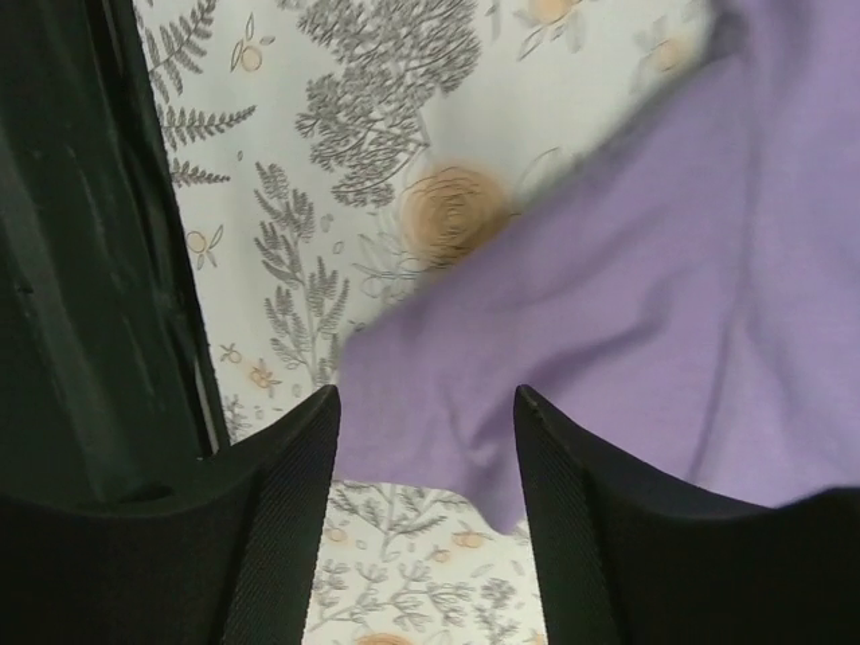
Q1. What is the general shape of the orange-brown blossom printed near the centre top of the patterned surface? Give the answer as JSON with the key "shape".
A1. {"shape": "round"}

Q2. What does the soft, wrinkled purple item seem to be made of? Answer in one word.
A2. Fabric

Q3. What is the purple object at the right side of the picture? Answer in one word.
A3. Cloth

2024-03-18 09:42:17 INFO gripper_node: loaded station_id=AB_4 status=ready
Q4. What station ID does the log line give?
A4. The station ID in the log line is AB_4.

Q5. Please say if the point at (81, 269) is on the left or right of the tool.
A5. Left.

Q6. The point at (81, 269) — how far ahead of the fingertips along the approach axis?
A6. 0.078 m.

